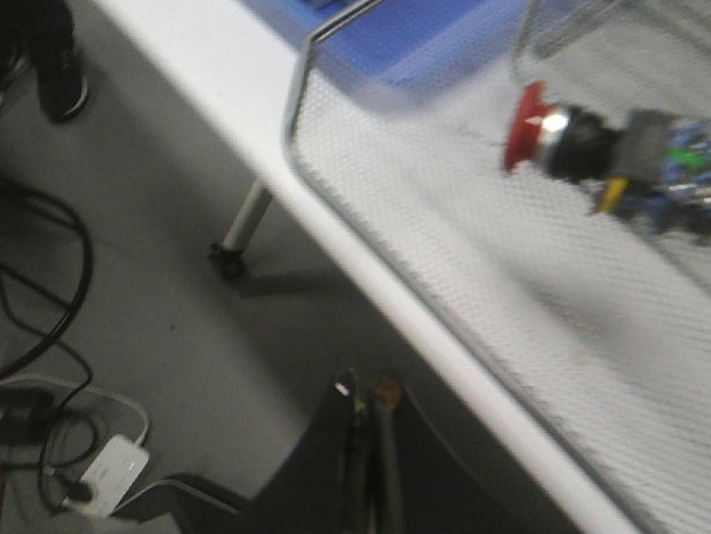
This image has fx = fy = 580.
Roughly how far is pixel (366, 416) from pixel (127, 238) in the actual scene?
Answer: I'd say 1.208 meters.
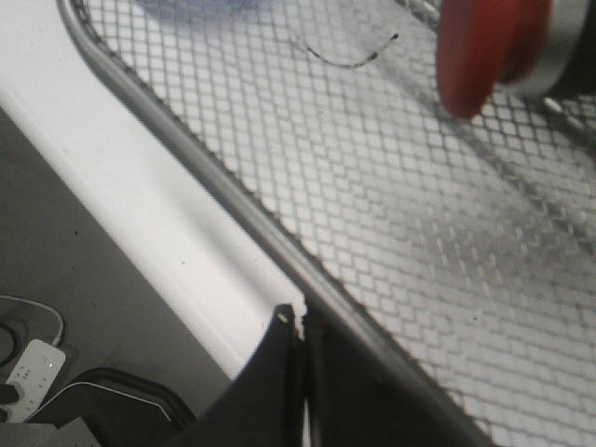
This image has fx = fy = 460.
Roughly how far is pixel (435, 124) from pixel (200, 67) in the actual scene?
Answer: I'd say 0.106 meters.
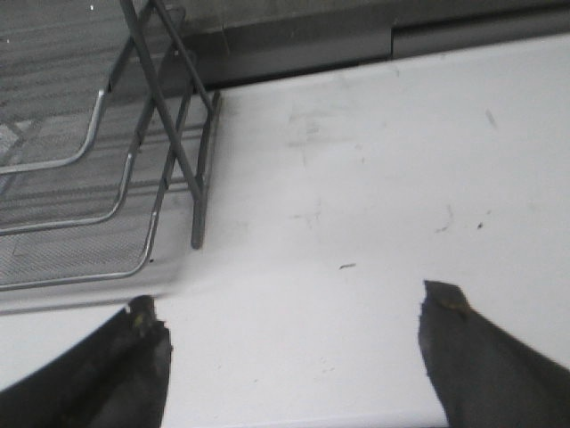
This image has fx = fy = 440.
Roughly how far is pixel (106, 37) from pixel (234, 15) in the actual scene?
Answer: I'd say 0.198 meters.
